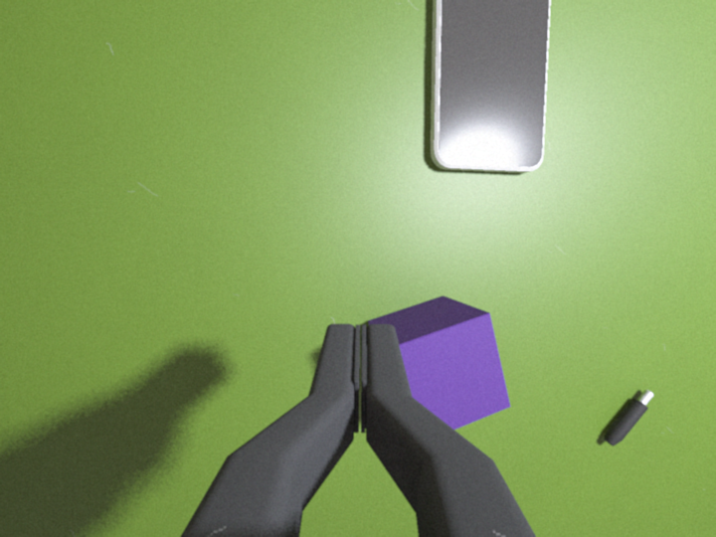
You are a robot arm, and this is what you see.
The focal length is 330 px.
1. Is the distance from the camera to the spot at pixel 258,281 smaller than the distance from the camera to the block at 450,359?
nope
2. Determine whether the phone at 488,84 is located at a distance greater than 0.5 m from the camera.
nope
3. The plug at 627,419 — depth, in m?
~0.230 m
4. The spot at pixel 33,245 from the spot at pixel 691,15, distance, in m?
~0.414 m
